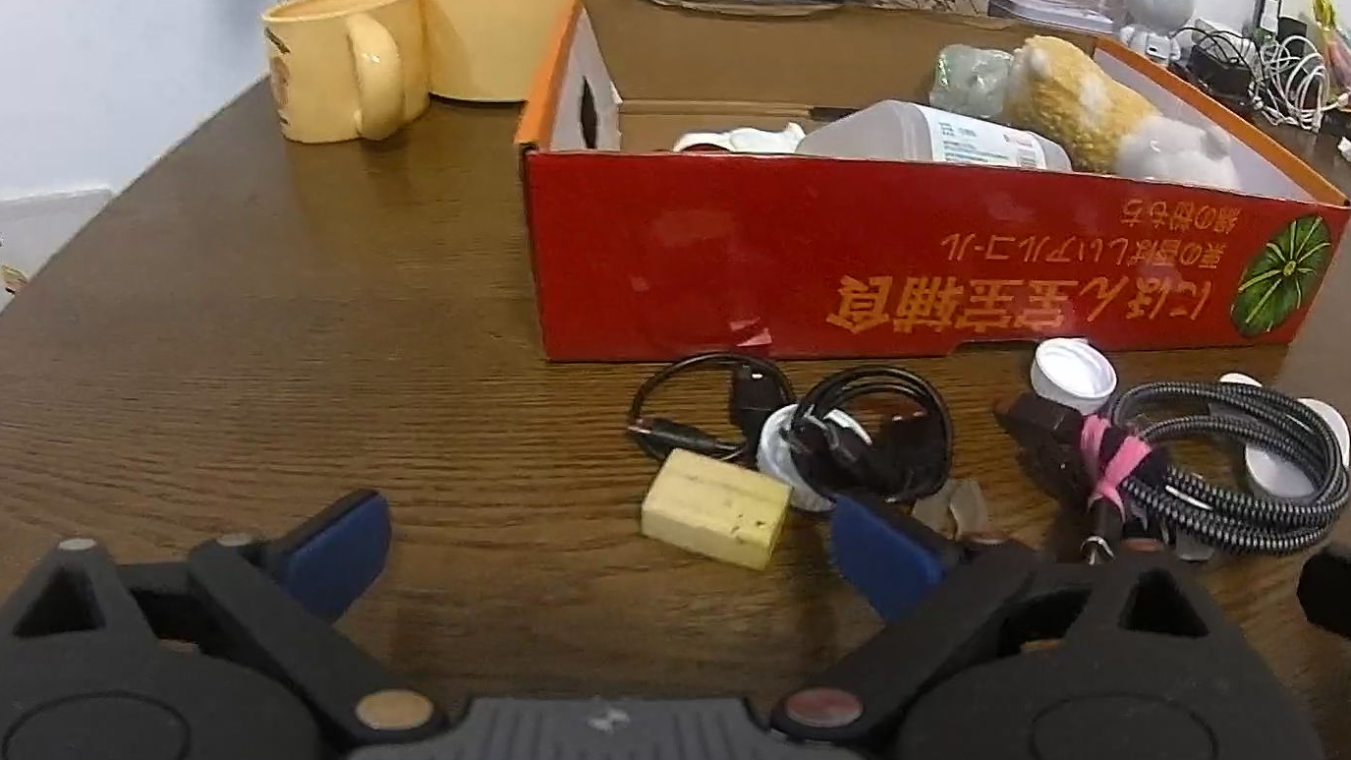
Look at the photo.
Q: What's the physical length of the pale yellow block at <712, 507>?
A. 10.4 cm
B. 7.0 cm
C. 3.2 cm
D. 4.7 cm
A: C
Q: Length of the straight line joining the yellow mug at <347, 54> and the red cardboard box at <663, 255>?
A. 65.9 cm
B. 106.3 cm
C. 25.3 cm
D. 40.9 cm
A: C
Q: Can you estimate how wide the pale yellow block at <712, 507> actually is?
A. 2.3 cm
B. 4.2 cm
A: A
